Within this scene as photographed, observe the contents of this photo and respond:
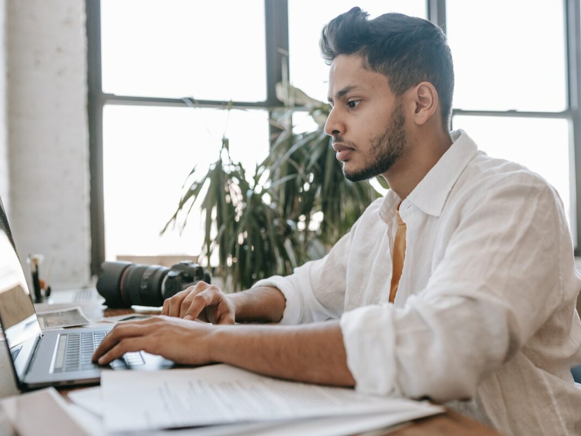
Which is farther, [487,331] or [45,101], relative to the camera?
[45,101]

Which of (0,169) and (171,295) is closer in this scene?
(171,295)

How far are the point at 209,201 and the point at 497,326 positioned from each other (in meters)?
1.97

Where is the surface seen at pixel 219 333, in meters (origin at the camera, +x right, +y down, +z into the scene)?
(-0.10, 0.16, 0.71)

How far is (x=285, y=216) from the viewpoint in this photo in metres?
2.73

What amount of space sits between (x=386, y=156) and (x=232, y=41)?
97.2 inches

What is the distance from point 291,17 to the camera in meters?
3.45

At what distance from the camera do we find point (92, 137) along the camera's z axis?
3.01 metres

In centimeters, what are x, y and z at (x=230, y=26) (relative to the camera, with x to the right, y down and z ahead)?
(-39, -124, 332)

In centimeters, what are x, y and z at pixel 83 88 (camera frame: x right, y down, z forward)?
(-117, -73, 287)

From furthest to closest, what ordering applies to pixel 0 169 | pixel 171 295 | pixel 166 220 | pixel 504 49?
1. pixel 504 49
2. pixel 166 220
3. pixel 0 169
4. pixel 171 295

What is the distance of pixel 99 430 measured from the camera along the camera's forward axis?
1.59 ft

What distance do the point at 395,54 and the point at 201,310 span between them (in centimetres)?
70

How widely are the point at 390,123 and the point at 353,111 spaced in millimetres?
88

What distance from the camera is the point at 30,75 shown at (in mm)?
2767

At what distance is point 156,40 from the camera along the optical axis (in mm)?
3183

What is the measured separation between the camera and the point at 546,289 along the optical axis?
688mm

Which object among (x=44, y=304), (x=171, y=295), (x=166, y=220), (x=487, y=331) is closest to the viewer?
(x=487, y=331)

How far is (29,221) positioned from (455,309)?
8.83ft

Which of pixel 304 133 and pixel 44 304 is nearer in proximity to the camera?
pixel 44 304

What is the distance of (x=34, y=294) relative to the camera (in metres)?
1.92

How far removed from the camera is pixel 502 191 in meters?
0.78

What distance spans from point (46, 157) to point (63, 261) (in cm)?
58
